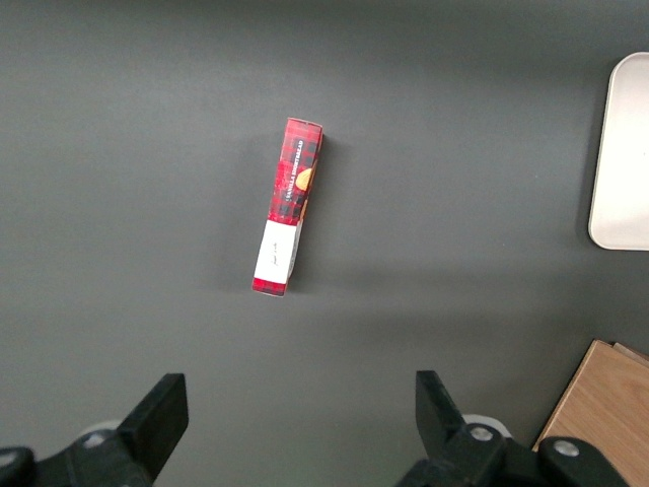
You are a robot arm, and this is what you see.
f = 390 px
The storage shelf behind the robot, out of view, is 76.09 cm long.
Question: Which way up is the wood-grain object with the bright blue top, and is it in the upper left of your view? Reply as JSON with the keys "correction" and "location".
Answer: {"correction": "The wood-grain object's top is light brown, not bright blue", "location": "lower right"}

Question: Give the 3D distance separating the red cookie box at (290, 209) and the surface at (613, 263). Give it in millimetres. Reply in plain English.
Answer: The red cookie box at (290, 209) and the surface at (613, 263) are 477 millimeters apart.

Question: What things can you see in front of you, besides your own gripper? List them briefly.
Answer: Narrow box, pale tray-like object, wood-grain object, grey surface

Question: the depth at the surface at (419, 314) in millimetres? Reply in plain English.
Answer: Looking through the camera, the surface at (419, 314) is about 574 millimeters away.

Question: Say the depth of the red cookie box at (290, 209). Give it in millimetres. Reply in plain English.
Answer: From the viewpoint of this photo, the red cookie box at (290, 209) is 456 millimeters away.

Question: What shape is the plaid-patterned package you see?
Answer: A long, narrow rectangular box

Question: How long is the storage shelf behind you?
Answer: 76.09 cm

